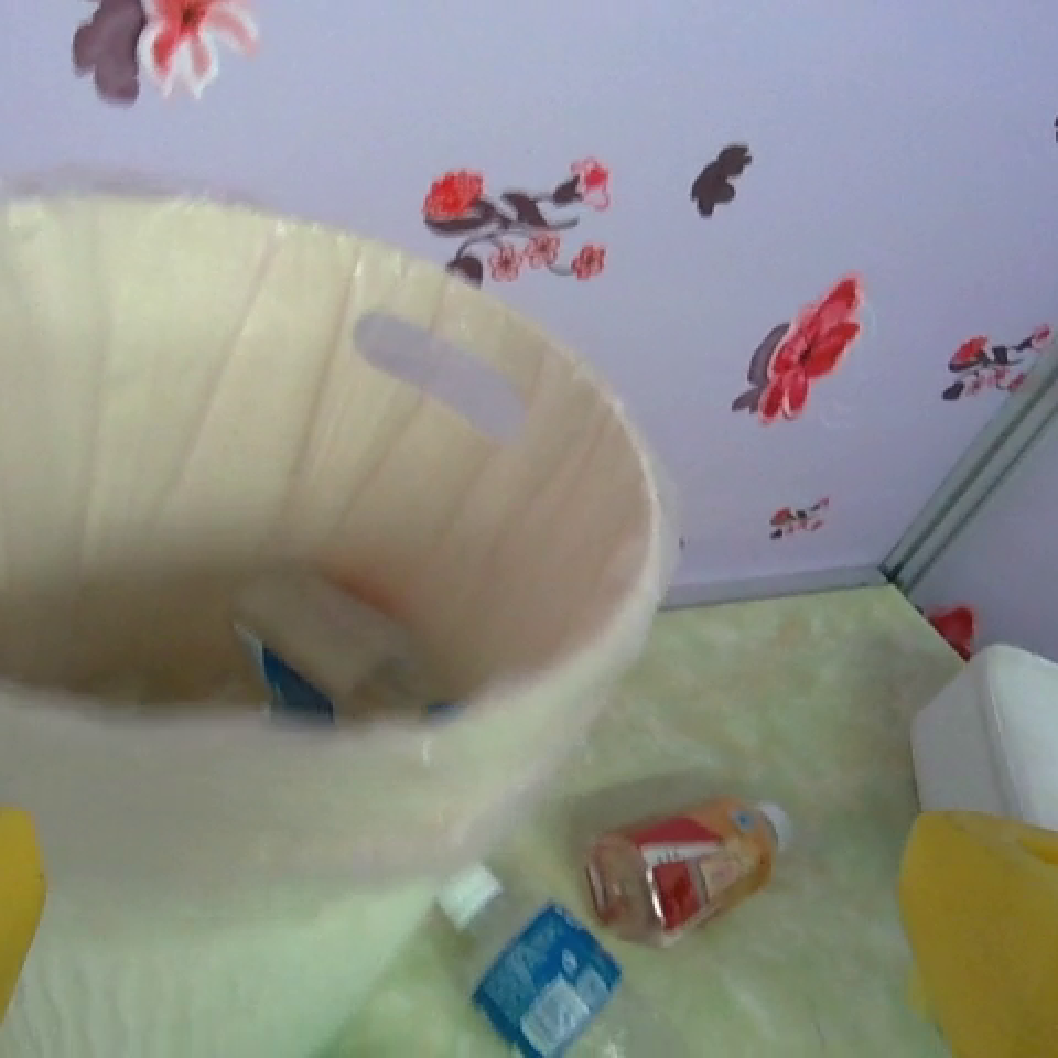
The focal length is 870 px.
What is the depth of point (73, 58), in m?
0.342
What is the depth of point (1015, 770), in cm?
53.3
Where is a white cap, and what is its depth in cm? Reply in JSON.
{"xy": [474, 891], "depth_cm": 43.1}
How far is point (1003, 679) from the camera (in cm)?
59.9
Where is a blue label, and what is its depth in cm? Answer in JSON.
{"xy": [554, 979], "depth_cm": 39.1}
